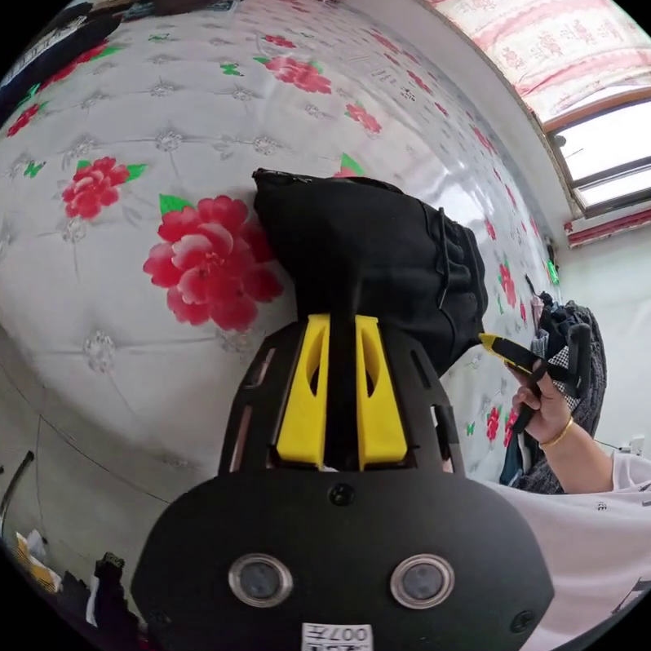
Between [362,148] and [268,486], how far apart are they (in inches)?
16.54

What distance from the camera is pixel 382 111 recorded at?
1.175 ft

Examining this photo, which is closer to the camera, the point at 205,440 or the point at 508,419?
the point at 205,440

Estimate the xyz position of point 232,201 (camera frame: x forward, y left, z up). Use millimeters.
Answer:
(199, 95, 121)

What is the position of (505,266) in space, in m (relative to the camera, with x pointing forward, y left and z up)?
(0.543, -0.541, 0.176)

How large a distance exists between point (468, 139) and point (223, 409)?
3.896 ft

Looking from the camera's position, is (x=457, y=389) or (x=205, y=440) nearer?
(x=205, y=440)

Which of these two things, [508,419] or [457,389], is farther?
[508,419]

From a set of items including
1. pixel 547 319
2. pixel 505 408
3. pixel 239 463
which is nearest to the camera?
pixel 239 463

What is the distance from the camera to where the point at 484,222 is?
50.4cm

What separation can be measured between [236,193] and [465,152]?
0.838 meters

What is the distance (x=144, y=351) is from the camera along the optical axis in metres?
0.150

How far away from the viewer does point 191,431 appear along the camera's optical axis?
0.160 meters

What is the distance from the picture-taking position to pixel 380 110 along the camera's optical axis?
0.356 m

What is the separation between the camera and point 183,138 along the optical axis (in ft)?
0.574

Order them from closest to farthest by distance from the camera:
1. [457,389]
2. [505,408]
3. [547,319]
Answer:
[457,389], [505,408], [547,319]

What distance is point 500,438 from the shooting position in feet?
1.368

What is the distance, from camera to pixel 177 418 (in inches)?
6.15

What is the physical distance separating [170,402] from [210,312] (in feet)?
0.267

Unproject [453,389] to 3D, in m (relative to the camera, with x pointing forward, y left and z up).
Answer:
(0.321, -0.202, -0.104)

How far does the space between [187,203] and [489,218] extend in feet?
2.511

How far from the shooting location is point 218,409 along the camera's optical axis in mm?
172
